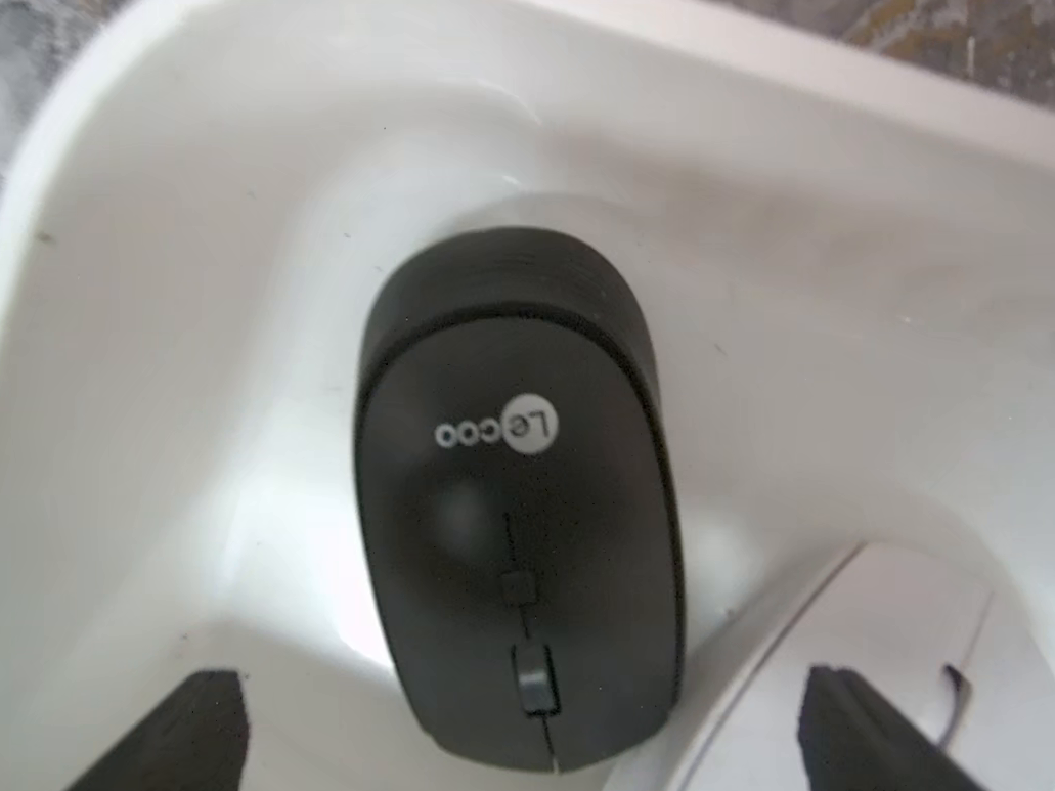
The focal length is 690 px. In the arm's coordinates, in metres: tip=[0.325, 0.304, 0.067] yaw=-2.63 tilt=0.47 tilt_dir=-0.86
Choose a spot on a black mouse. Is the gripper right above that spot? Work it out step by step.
Black mouse: at (517, 499)
Where the gripper would land: (545, 630)
Error right in the picture ≈ -0.005 m
Error up in the picture ≈ 0.021 m
Picture right, in the arm's axes = (cos(yaw), sin(yaw)) = (cos(-2.63), sin(-2.63)) = (-0.872, -0.490)
Picture up, in the arm's axes = (-sin(yaw), cos(yaw)) = (0.490, -0.872)
Move = error right × picture right + error up × picture up = -0.005 × (-0.872, -0.490) + 0.021 × (0.490, -0.872) = (0.015, -0.016) m
Target = tip + move = (0.325, 0.304) + (0.015, -0.016) = (0.340, 0.288) m
Distance to move = √(0.015² + (-0.016)²) = 0.022 m
Lined up (within 0.02 m)? 0.022 ≥ 0.02, so no
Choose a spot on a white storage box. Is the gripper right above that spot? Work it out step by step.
White storage box: at (1021, 346)
Where the gripper would land: (545, 630)
Error right in the picture ≈ 0.094 m
Error up in the picture ≈ 0.046 m
Picture right, in the arm's axes = (cos(yaw), sin(yaw)) = (cos(-2.63), sin(-2.63)) = (-0.872, -0.490)
Picture up, in the arm's axes = (-sin(yaw), cos(yaw)) = (0.490, -0.872)
Move = error right × picture right + error up × picture up = 0.094 × (-0.872, -0.490) + 0.046 × (0.490, -0.872) = (-0.059, -0.086) m
Target = tip + move = (0.325, 0.304) + (-0.059, -0.086) = (0.266, 0.218) m
Distance to move = √((-0.059)² + (-0.086)²) = 0.104 m
Lined up (within 0.02 m)? 0.104 ≥ 0.02, so no
